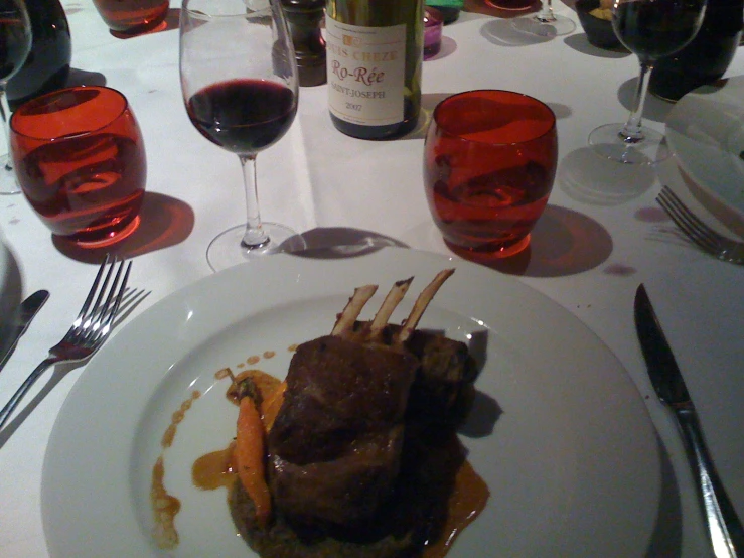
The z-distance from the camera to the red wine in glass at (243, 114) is 56 centimetres.
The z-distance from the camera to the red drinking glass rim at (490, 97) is 59 centimetres.
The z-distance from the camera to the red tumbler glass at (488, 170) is 56 centimetres.
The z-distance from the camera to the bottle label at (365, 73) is 66 centimetres.
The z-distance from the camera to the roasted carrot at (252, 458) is 46 centimetres.
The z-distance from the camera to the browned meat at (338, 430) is 44 centimetres.
